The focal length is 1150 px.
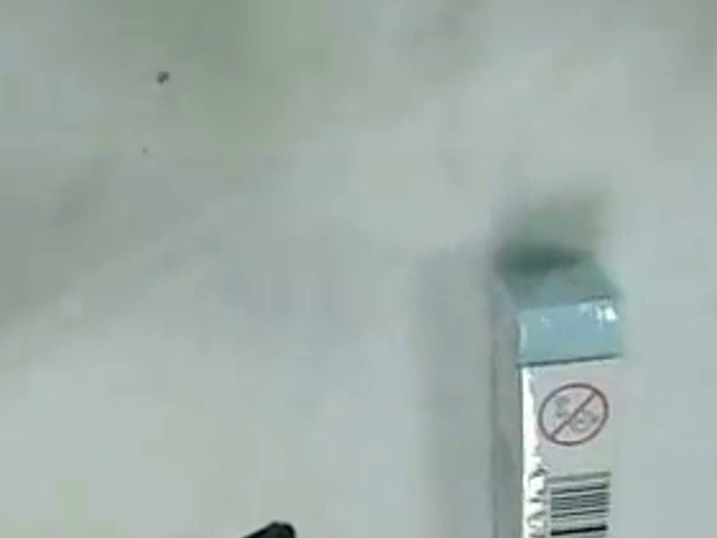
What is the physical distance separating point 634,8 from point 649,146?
0.020 metres

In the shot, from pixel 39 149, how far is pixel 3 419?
4.4cm

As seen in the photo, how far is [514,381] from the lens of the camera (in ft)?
0.573

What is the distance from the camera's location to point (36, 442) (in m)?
0.181

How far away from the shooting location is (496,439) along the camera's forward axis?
0.187 meters

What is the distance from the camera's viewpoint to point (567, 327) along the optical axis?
0.172m

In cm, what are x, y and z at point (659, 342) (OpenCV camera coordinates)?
(4.8, 1.2, 18.5)

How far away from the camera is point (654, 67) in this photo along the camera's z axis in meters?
0.171

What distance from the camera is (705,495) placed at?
19.5cm

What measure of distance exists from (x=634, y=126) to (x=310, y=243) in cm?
5.1

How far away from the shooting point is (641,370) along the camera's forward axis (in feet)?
0.610

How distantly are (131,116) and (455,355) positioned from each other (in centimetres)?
6.2

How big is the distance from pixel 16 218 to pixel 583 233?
0.278 ft

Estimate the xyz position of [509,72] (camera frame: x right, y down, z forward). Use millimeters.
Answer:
(22, -28, 169)

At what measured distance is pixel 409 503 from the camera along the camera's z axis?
0.191 meters

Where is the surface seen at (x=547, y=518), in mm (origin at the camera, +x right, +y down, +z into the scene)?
(30, 40, 181)

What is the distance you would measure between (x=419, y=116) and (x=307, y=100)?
16mm

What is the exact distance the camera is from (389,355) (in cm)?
18.2
